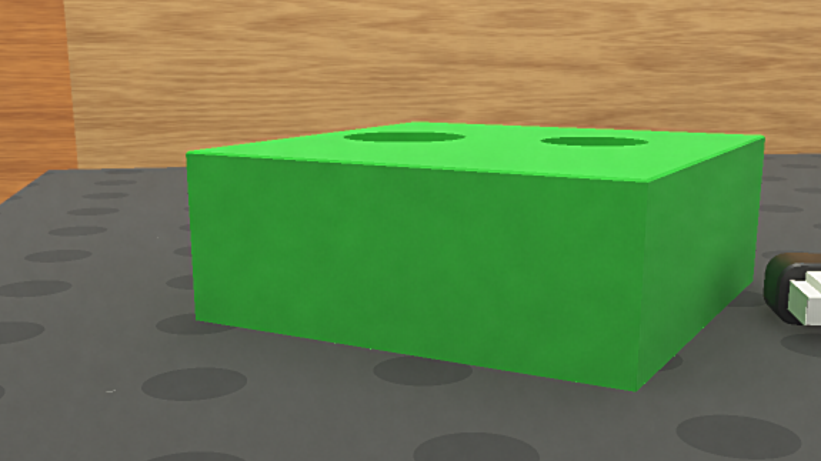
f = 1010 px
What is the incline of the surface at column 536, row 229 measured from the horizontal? 90°
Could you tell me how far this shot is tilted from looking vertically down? 80°
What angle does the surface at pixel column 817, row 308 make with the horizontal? 90°
